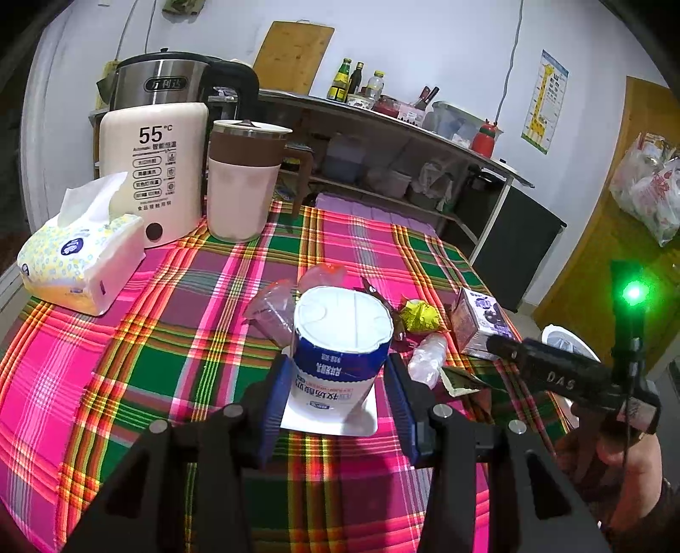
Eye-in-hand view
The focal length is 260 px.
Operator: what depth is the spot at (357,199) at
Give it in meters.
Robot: 1.124 m.
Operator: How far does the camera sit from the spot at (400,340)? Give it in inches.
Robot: 8.5 in.
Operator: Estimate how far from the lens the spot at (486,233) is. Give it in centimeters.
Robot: 88.5 cm.
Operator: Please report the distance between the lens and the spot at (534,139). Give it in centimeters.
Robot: 96.0 cm.
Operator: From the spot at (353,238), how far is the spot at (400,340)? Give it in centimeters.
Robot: 19.1 cm.
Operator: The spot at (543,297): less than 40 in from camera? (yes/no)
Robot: No.
